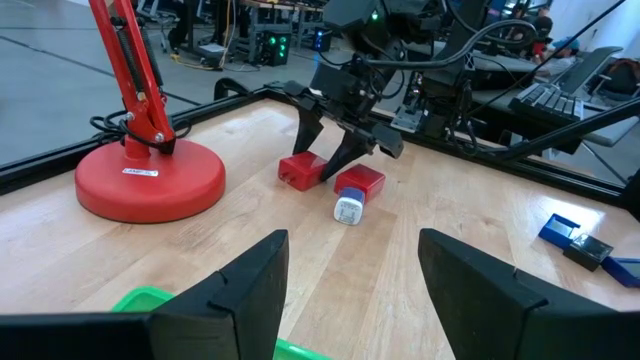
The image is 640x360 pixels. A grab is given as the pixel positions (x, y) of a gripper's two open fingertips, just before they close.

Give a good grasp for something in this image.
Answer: [[327, 204], [368, 217]]

